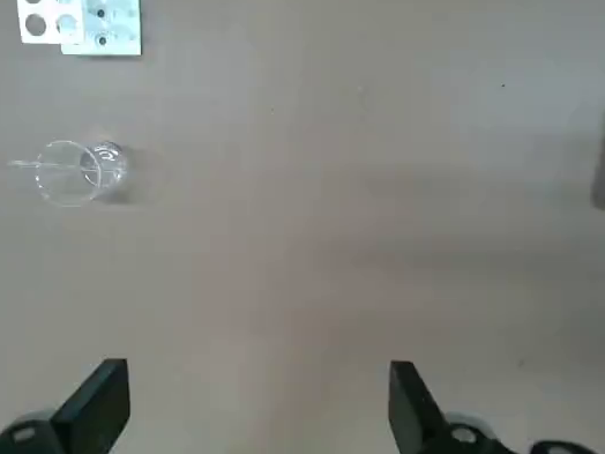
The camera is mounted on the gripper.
Input: distance from camera to the rod located at (39, 164)? Answer in cm. Round it.
Output: 59
Input: Along the viewing direction, how far away is pixel (527, 451)? Answer in cm. Round it.
Output: 71
Input: How far into the scene is pixel (77, 0), counting from the camera? Answer in cm. Round it.
Output: 46
